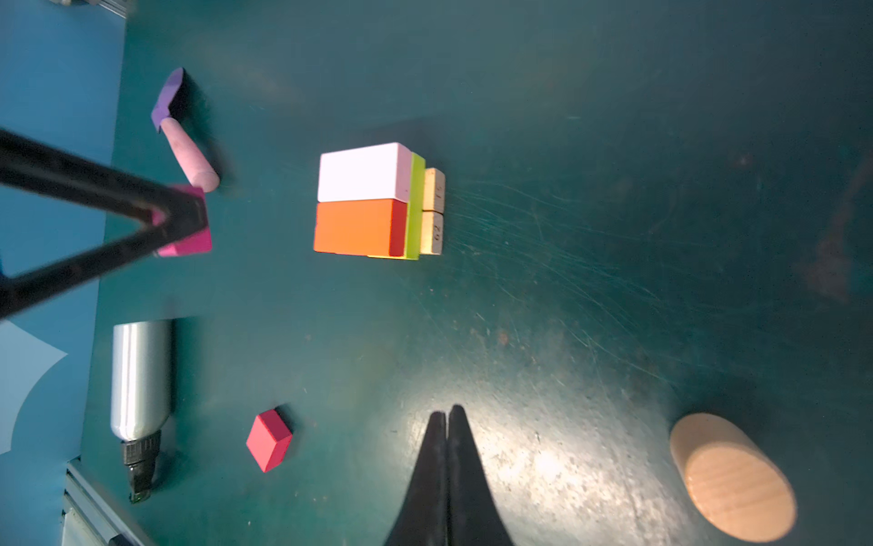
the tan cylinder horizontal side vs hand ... Right
